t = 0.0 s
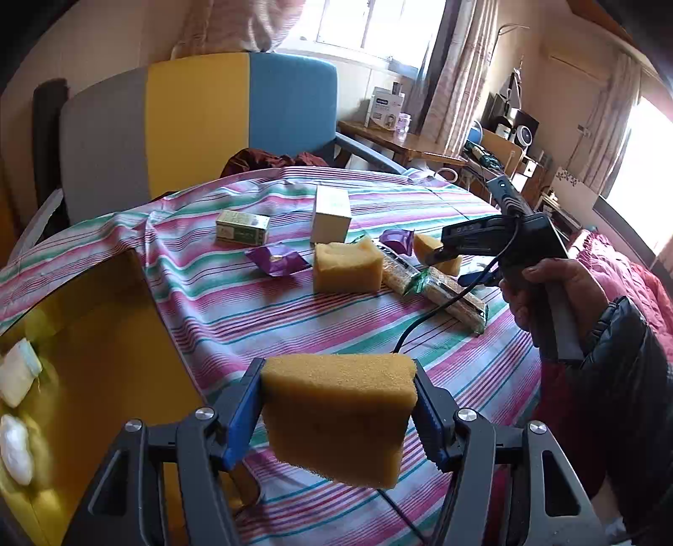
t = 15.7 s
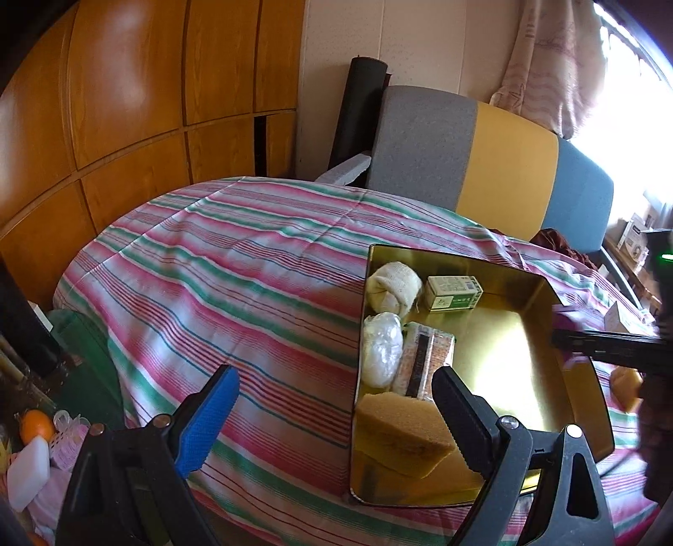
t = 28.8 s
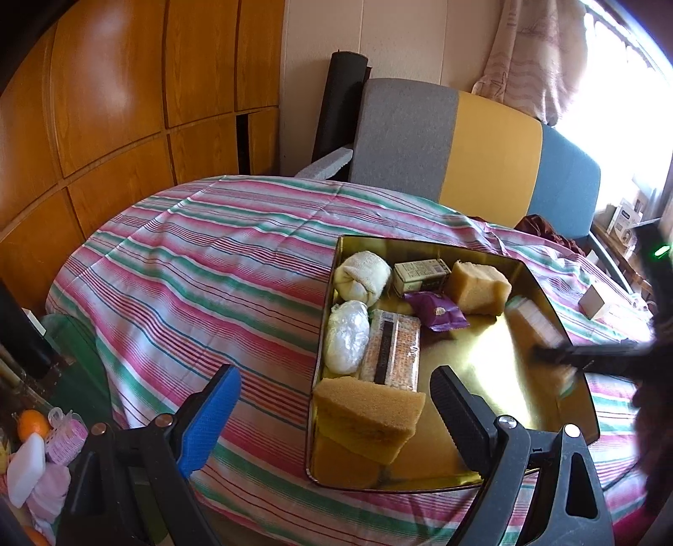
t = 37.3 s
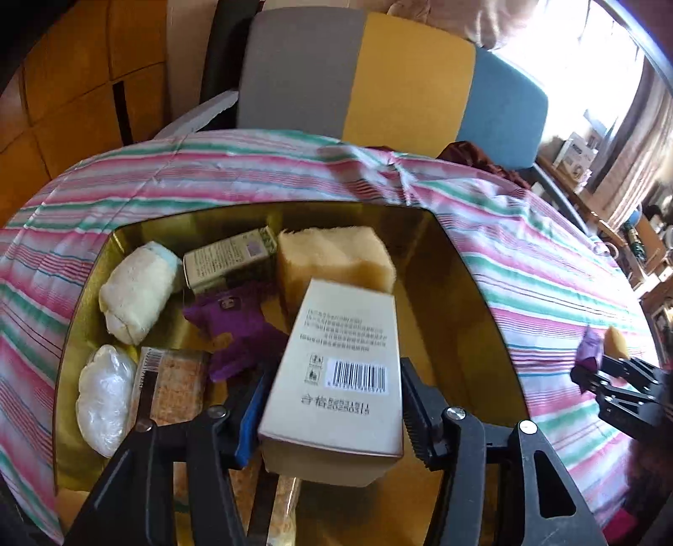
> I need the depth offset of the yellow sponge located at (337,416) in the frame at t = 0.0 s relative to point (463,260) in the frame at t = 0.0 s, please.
Estimated -32.8 cm.
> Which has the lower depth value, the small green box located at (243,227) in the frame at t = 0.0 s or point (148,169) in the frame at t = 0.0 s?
The small green box located at (243,227) in the frame at t = 0.0 s is in front.
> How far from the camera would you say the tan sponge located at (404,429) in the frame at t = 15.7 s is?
The camera is 13.4 cm from the tan sponge located at (404,429) in the frame at t = 15.7 s.
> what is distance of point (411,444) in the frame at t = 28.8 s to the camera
18.5 cm.
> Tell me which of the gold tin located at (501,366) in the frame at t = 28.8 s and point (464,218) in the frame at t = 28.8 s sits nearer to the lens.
Should be the gold tin located at (501,366) in the frame at t = 28.8 s.
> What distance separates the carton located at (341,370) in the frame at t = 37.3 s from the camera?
It's about 9.5 cm away.
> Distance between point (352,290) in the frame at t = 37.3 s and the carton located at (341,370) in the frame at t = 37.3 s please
Just about 5.2 cm.
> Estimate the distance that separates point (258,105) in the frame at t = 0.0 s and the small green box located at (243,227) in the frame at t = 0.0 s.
Straight line: 73.2 cm.
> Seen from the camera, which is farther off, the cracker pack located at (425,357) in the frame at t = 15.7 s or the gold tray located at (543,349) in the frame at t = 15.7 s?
The gold tray, it's more distant.
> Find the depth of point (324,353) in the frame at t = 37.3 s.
10.0 cm from the camera.
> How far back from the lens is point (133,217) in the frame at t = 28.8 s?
About 45.6 cm from the camera.
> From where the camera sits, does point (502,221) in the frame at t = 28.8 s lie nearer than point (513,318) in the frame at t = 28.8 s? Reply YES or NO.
NO
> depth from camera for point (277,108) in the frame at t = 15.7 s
It's roughly 96.7 cm from the lens.
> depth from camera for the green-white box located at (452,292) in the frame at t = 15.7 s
Roughly 28.2 cm from the viewpoint.
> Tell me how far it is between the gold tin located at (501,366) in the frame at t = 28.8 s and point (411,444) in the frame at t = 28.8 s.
Around 14.4 cm, point to point.
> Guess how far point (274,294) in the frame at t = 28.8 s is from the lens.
Somewhere near 30.6 cm.
